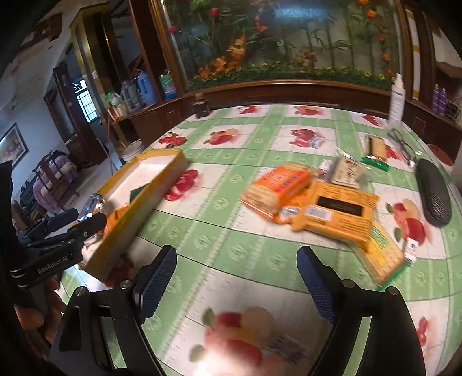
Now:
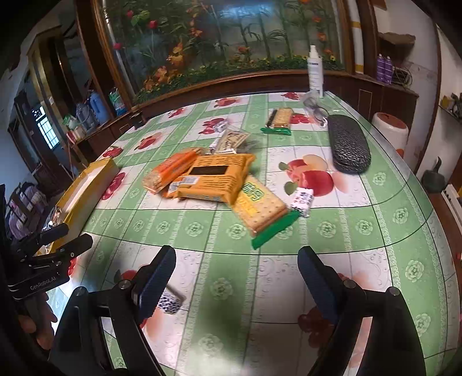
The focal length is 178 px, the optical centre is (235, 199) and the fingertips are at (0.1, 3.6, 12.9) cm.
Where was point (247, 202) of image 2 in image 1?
[376, 249]
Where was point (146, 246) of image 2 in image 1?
[254, 284]
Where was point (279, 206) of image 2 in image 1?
[400, 257]
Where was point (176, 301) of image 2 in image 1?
[300, 349]
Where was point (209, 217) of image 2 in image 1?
[333, 257]
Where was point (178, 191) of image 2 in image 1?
[306, 224]
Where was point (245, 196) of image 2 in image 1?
[374, 242]
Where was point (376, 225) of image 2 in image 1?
[447, 277]
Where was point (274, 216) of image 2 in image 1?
[396, 267]
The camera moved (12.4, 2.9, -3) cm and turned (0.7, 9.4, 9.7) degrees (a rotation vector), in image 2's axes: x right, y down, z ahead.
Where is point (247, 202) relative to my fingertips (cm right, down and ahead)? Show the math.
In image 1: (376, 249)
Lens distortion: too large to triangulate
Depth ≈ 19.8 cm
Right of the camera = (x - centre x) × depth / focal length = (247 - 235) × 19.8 / 178 = 1.3 cm
Down from the camera = (y - centre y) × depth / focal length = (202 - 199) × 19.8 / 178 = 0.3 cm
Offset = (right, down, depth) - fingertips = (1.3, 0.3, 19.8) - (0.1, 3.6, 12.9) = (1.2, -3.3, 6.9) cm
If I closed now, would that point be between the fingertips? no
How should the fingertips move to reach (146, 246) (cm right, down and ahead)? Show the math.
In image 1: (254, 284)
Lens distortion: too large to triangulate
Depth ≈ 20.7 cm
Right of the camera ≈ -11.7 cm
Down from the camera ≈ 6.2 cm
Offset = (right, down, depth) - fingertips = (-11.7, 6.2, 20.7) - (0.1, 3.6, 12.9) = (-11.8, 2.6, 7.8) cm
If I closed now, would that point be between the fingertips? no
